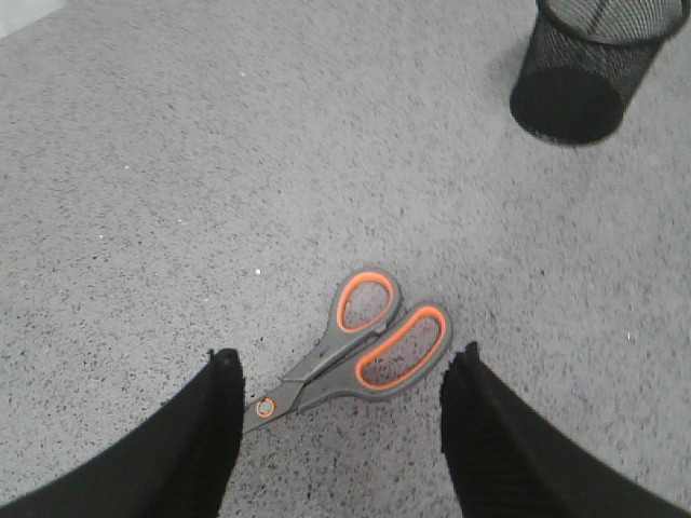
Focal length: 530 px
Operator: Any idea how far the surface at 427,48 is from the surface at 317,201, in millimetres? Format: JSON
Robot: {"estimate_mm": 172}
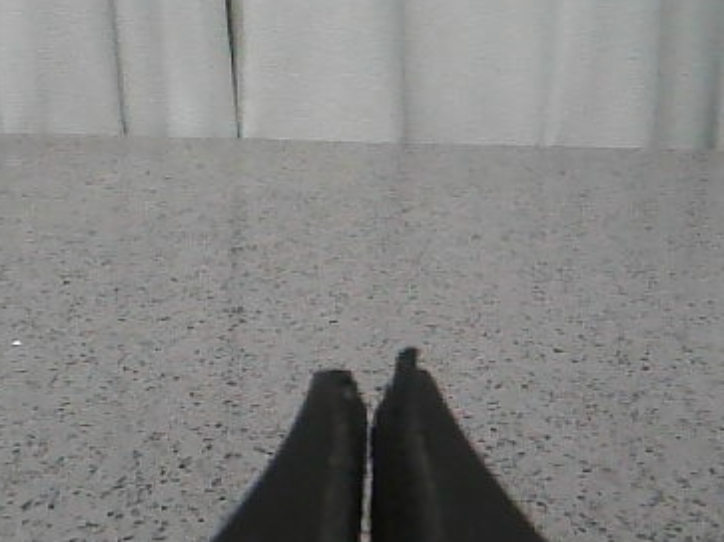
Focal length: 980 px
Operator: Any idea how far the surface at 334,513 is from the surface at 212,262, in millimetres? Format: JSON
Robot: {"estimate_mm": 359}
